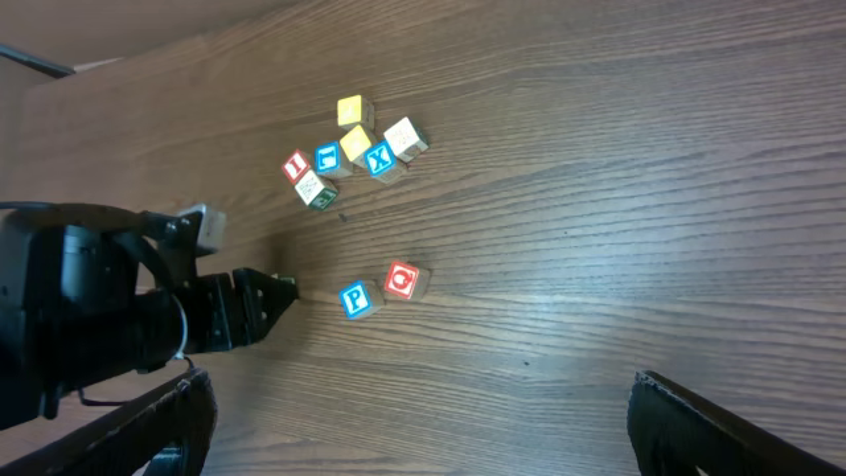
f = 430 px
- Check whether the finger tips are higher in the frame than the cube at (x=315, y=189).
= no
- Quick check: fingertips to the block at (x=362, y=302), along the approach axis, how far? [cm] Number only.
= 28.6
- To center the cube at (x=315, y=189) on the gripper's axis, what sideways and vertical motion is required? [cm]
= left: 11.6 / down: 7.7
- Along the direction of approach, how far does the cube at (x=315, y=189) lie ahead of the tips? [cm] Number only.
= 37.4
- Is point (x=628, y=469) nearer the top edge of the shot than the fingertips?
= no
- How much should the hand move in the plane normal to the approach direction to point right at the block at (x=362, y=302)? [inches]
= left: 2.3 / down: 6.4
